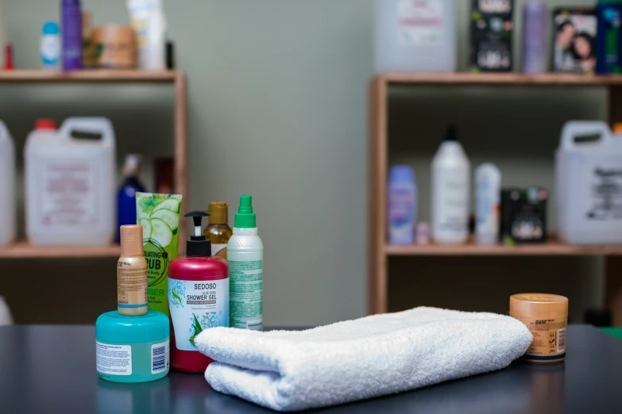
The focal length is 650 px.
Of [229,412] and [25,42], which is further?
[25,42]

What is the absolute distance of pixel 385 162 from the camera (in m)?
1.88

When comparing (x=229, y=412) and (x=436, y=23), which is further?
(x=436, y=23)

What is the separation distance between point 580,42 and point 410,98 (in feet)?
1.77

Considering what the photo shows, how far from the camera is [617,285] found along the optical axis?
208cm

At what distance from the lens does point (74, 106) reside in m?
2.12

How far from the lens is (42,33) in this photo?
188 cm

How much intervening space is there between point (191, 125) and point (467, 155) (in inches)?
36.2

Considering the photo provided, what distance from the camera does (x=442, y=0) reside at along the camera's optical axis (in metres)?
1.87

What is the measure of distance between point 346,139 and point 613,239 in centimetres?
87

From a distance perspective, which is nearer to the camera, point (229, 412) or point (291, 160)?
point (229, 412)

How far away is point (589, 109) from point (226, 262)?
1.82m

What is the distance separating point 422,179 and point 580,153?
505 millimetres

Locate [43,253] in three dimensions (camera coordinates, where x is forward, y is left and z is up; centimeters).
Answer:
(182, 75, -13)

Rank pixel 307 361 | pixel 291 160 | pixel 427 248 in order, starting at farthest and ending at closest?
1. pixel 291 160
2. pixel 427 248
3. pixel 307 361

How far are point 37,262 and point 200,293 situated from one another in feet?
5.32

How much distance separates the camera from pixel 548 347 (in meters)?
0.77

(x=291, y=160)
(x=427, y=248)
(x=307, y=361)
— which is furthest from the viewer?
(x=291, y=160)

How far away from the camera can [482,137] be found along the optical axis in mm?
2182

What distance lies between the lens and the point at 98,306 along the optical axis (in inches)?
84.6

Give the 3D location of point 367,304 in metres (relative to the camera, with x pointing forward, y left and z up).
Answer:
(2.15, -0.19, -0.32)

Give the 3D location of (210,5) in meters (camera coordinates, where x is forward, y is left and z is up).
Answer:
(2.12, 0.33, 0.65)

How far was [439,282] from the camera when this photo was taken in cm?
221
